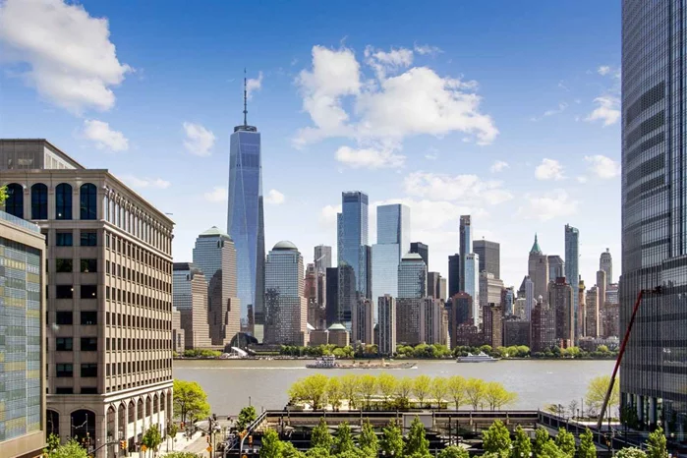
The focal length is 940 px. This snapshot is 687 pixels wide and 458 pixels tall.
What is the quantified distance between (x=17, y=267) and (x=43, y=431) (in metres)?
13.5

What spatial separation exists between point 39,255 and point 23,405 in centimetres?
1166

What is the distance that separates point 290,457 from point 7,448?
22.6 m

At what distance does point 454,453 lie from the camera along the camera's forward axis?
76.2 m

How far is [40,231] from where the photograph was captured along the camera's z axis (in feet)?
262

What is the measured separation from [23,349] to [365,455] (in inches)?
1133

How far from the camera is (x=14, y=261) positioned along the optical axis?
223ft

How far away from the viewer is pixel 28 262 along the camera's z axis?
7044 centimetres

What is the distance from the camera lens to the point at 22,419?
68.4 m

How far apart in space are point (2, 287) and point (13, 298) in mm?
2023

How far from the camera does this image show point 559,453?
7819 cm

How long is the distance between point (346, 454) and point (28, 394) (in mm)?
25285

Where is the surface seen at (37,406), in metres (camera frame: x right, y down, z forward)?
(-23.33, 13.54, 71.75)

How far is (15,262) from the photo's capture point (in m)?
68.0

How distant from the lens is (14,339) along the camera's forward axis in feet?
221

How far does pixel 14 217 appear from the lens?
225 ft

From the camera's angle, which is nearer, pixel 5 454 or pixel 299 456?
pixel 5 454

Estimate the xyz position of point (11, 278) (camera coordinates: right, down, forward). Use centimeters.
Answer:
(-2381, 356, 6738)

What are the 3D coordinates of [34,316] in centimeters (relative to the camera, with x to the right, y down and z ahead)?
(-2341, 667, 7131)
